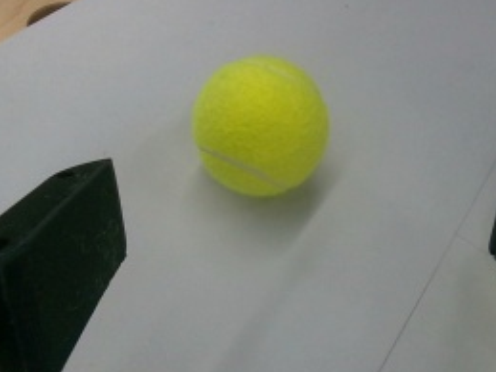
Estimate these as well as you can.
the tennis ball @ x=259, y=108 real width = 6 centimeters.
